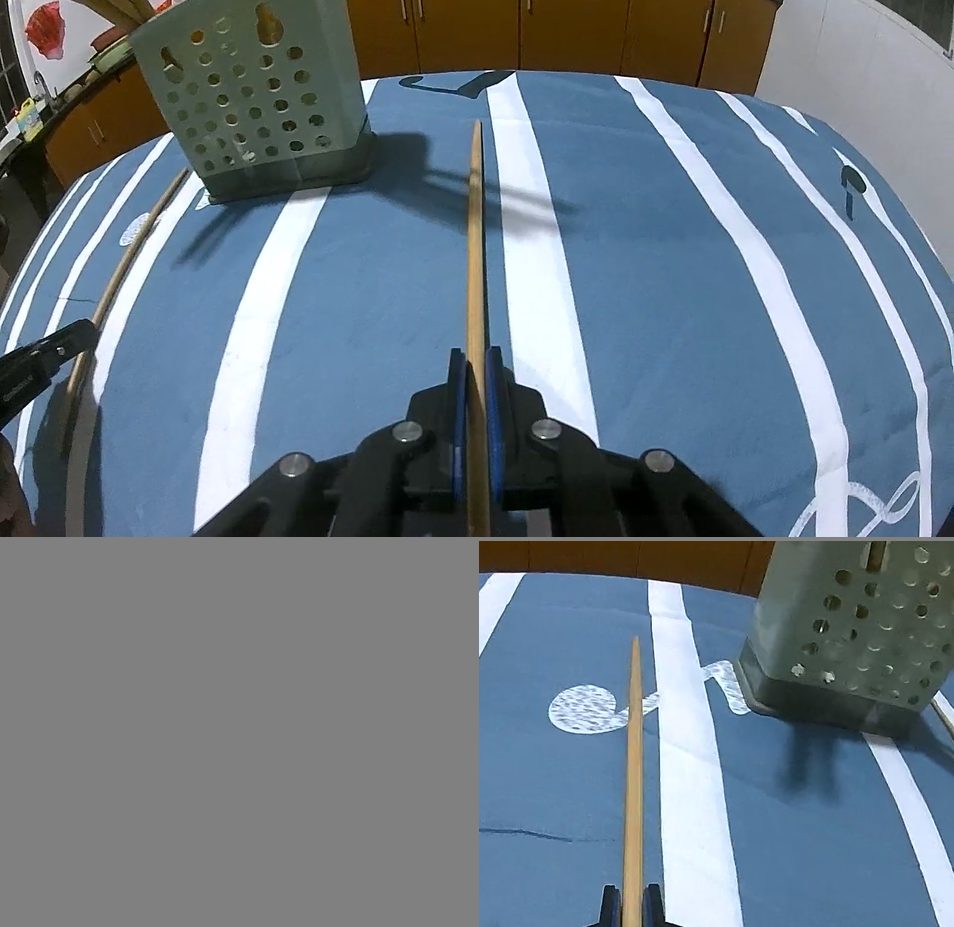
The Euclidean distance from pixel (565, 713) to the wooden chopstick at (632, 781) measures 6.0 cm.
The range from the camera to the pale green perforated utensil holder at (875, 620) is 19.4 cm.
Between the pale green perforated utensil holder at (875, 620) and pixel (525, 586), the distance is 25.5 cm.
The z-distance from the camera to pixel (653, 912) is 9.6 cm.
